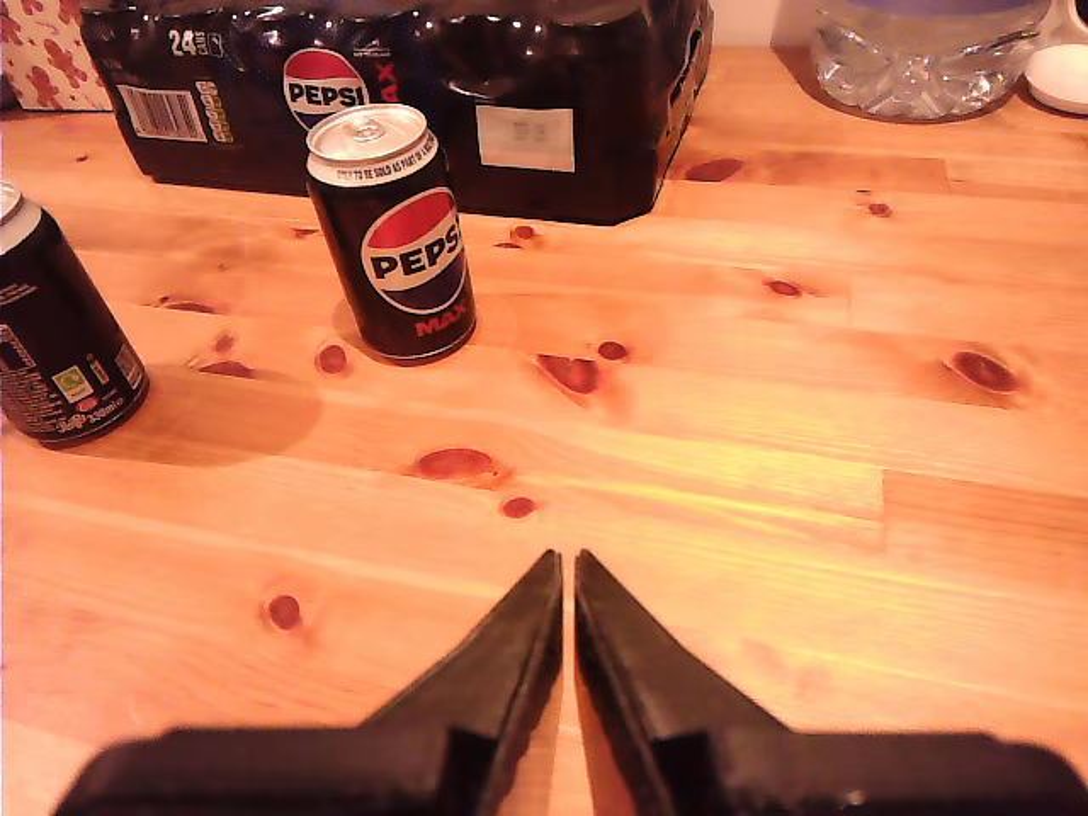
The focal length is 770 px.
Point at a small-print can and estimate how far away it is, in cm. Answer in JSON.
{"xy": [379, 179], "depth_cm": 33.2}
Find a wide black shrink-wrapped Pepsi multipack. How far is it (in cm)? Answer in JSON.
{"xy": [556, 102], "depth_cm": 43.5}
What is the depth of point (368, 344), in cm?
40.7
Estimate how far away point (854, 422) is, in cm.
35.0
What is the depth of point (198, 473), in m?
0.363
